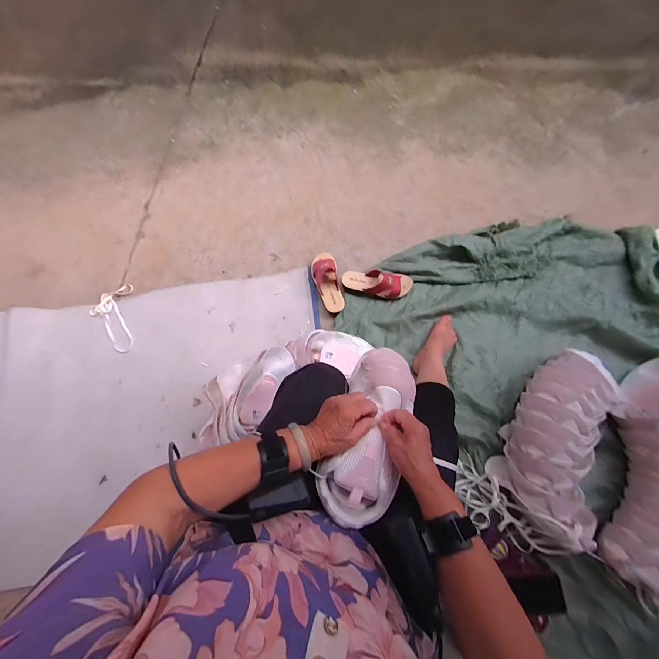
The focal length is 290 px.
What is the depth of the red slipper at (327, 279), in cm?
95.4
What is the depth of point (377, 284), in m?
0.917
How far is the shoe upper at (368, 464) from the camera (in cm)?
46.5
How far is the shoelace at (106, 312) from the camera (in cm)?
97.2
